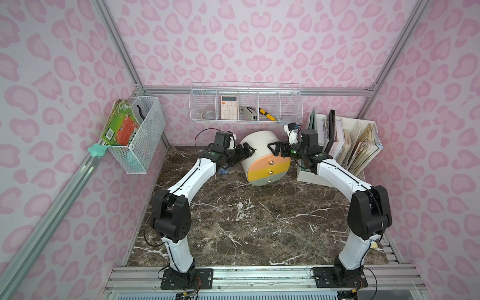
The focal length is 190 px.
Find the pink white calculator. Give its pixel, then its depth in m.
(228, 103), 0.966 m
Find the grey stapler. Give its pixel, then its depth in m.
(247, 111), 1.022 m
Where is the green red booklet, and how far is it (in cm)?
(122, 125), 74.5 cm
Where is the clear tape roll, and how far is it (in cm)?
(210, 114), 99.8 cm
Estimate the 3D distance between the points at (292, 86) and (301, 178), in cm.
49.2
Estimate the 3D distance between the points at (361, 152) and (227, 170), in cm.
69.5
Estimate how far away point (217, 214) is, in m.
0.926
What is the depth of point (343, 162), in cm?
103.6
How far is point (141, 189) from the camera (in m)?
1.000
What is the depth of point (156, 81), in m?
0.949
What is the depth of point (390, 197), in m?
0.909
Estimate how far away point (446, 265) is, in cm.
65.2
